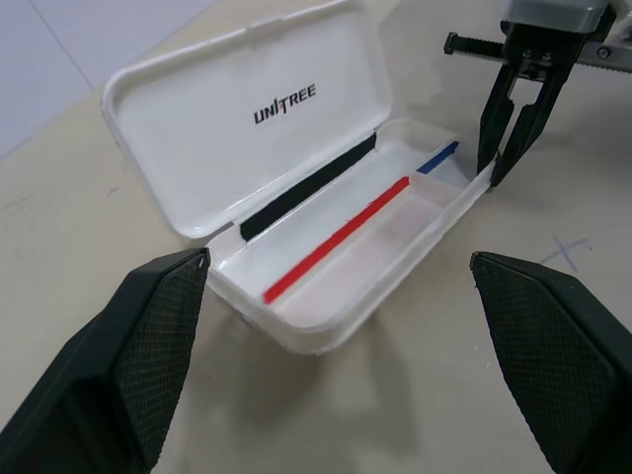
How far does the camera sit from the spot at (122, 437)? roughly 2.4 in
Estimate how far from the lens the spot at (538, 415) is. roughly 2.9 in
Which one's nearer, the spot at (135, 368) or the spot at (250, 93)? the spot at (135, 368)
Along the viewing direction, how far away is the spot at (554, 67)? roughly 8.4 in
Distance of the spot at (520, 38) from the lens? roughly 8.6 in
